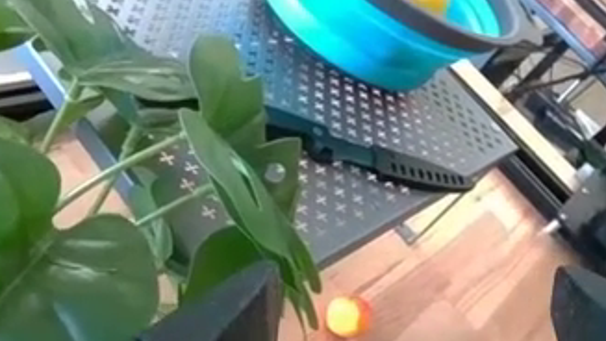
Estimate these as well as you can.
Query: in the picture how much farther away the spot at pixel 12,323 is than the spot at pixel 199,317
In millimetres, please.
Result: about 49 millimetres
Query: in the picture how much farther away the spot at pixel 523,175 is than the spot at pixel 406,245
In millimetres, please.
Result: about 181 millimetres
Query: in the picture how much farther away the spot at pixel 145,186 is than the spot at pixel 256,306
In millimetres, please.
Result: about 125 millimetres
Query: what is distance of the spot at pixel 456,126 to the camera
In millimetres, please.
Result: about 447 millimetres
Query: How far apart are the spot at pixel 12,323 and the spot at pixel 406,245 in real space, point to point in millimetres?
Result: about 447 millimetres
Query: how far apart the spot at pixel 199,317 and the spot at pixel 456,126
In millimetres, please.
Result: about 391 millimetres
